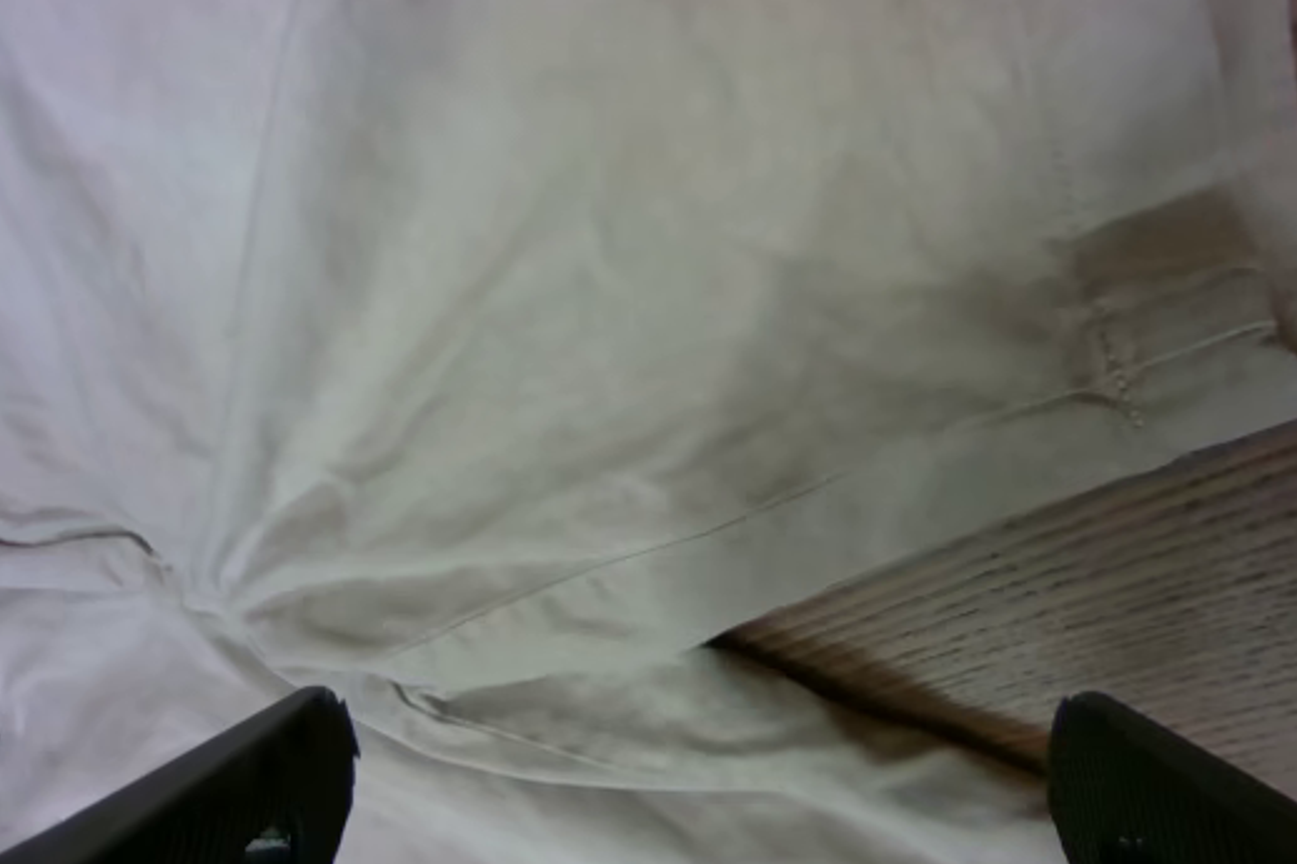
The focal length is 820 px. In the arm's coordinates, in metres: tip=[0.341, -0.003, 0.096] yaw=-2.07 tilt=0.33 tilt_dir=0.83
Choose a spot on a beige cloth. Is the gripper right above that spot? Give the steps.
Beige cloth: pixel (497, 324)
Spot straight below the gripper: (844, 441)
Offset right in the picture: about -0.092 m
Offset up in the picture: about 0.020 m
Picture right, in the arm's axes = (cos(yaw), sin(yaw)) = (cos(-2.07), sin(-2.07)) = (-0.479, -0.878)
Picture up, in the arm's axes = (-sin(yaw), cos(yaw)) = (0.878, -0.479)
Move = offset right * picture right + offset up * picture up = -0.092 * (-0.479, -0.878) + 0.020 * (0.878, -0.479) = (0.062, 0.071) m
Goal = tip + move = (0.341, -0.003) + (0.062, 0.071) = (0.403, 0.068) m
Length of the move = sqrt(0.062^2 + 0.071^2) = 0.094 m
Lined up (within 0.02 m)? 0.094 >= 0.02, so no
